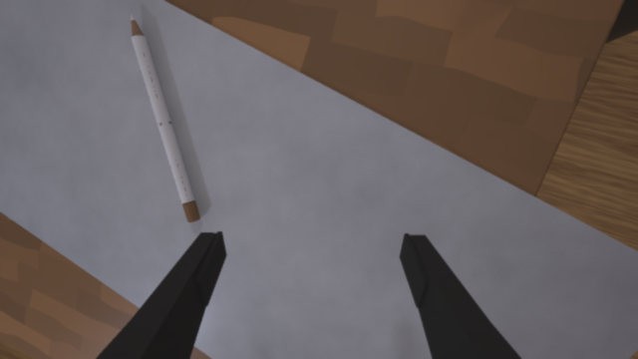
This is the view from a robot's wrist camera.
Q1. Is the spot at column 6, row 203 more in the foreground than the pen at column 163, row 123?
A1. no

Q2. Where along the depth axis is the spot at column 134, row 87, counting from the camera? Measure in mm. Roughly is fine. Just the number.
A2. 206

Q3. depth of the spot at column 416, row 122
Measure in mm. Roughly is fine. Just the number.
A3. 170

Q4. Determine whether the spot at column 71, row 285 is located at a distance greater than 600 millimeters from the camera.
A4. no

